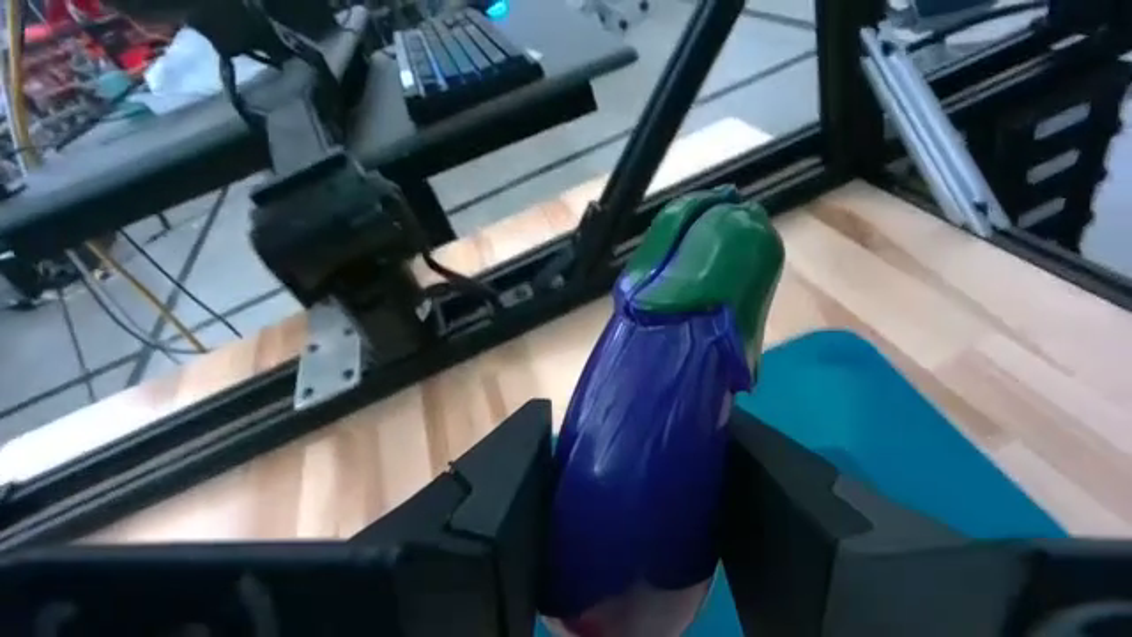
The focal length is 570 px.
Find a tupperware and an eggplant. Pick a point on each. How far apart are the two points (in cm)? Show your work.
Tupperware: pixel (885, 425), depth ≈ 23.9 cm
Eggplant: pixel (664, 407), depth ≈ 8.5 cm
Difference across the image ≈ 12.2 cm
Depth difference = 23.9 - 8.5 = 15.4 cm
Total distance = √(difference across the image² + depth difference²) = √(12.2² + 15.4²) = 19.6 cm
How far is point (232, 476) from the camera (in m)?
0.40
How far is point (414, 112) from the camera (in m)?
0.64
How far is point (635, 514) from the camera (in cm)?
8.4
